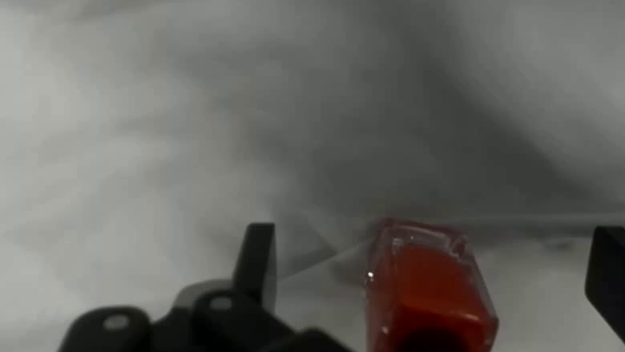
point (421, 245) depth value	16.7 centimeters
point (408, 137) camera range	17.1 centimeters
point (367, 290) z-depth	17.8 centimeters
